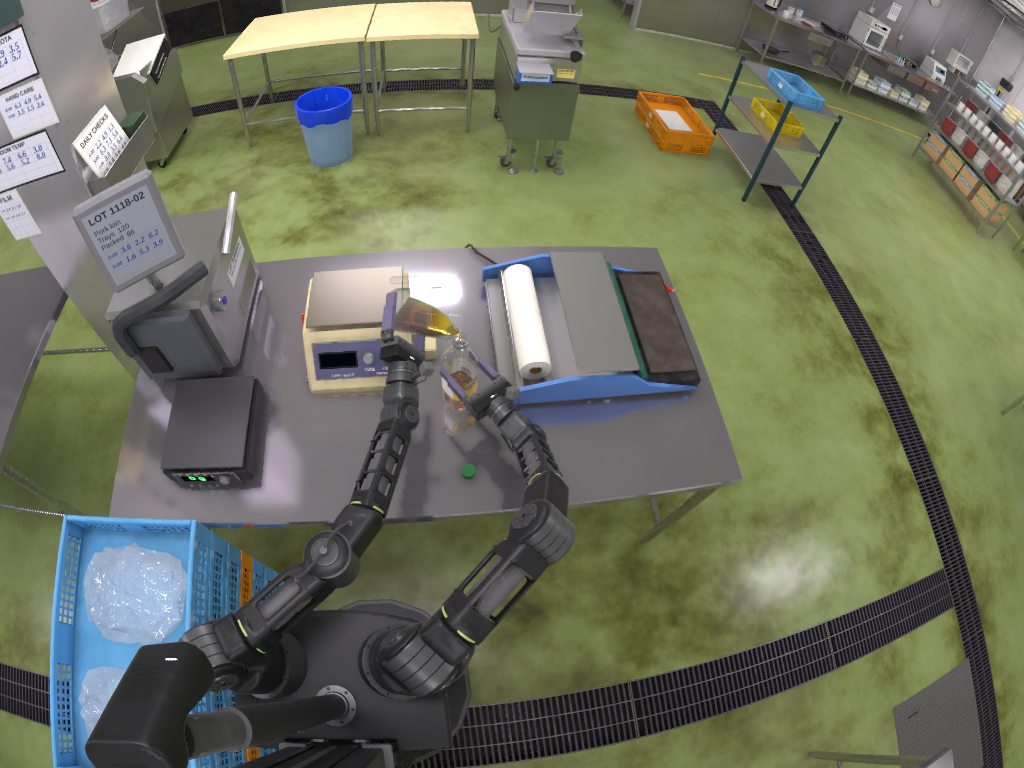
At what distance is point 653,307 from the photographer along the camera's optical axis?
1.54m

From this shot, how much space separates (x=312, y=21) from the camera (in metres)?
2.87

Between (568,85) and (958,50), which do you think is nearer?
(568,85)

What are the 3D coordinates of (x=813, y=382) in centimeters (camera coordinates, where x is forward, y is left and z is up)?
(257.4, -172.6, 0.9)

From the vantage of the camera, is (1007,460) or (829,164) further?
(829,164)

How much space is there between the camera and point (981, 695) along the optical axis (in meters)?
1.68

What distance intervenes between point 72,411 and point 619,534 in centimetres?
283.3

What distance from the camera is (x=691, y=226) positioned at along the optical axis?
3161 mm

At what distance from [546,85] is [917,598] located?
11.814 ft

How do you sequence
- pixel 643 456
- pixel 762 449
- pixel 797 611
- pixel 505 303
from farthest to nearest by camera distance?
1. pixel 762 449
2. pixel 797 611
3. pixel 505 303
4. pixel 643 456

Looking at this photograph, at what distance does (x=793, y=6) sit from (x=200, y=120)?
724.3cm

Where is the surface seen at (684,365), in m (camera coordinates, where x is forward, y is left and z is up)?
(1.432, -0.503, 0.054)

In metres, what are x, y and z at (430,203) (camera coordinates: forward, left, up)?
(3.006, 0.505, 1.119)

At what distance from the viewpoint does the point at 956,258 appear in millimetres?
3673

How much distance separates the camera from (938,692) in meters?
1.63

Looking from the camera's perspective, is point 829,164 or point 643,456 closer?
point 643,456

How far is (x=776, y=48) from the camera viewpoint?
5.43m

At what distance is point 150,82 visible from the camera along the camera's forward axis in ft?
8.28

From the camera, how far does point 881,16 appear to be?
15.864 feet

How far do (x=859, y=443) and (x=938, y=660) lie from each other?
133.0 cm

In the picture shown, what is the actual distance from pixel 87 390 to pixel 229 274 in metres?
1.72

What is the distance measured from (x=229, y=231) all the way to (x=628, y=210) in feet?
8.49

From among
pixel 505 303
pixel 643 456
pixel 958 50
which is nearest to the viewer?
pixel 643 456
